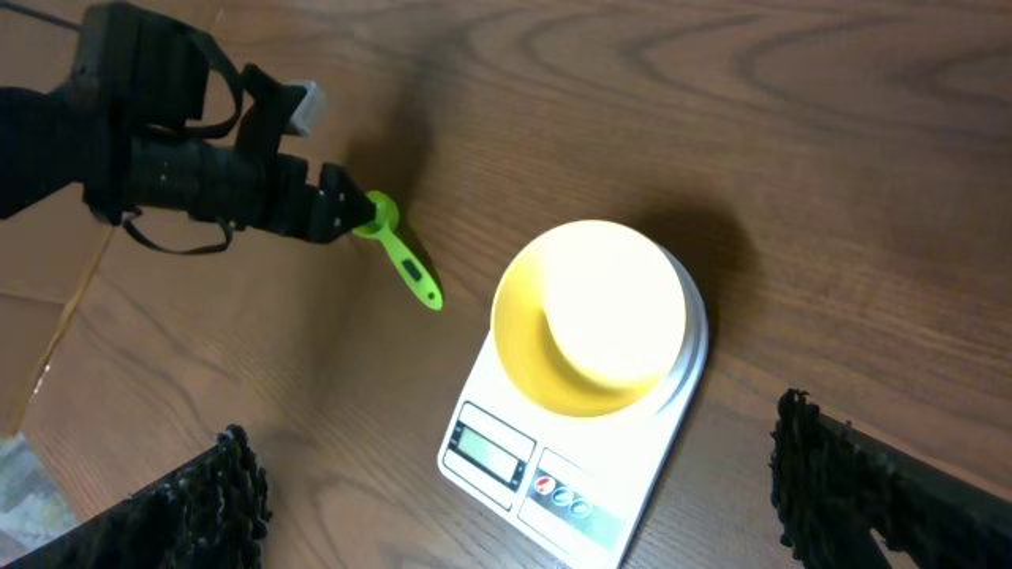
The physical width of the yellow bowl comes out to 11.8cm.
The distance from the camera to the yellow bowl comes out to 34.2cm.
Measured from the camera, the scale is 34.7cm away.
distance from the yellow bowl located at <589, 307> to the bright green plastic scoop located at <377, 229> is roughly 23.4cm
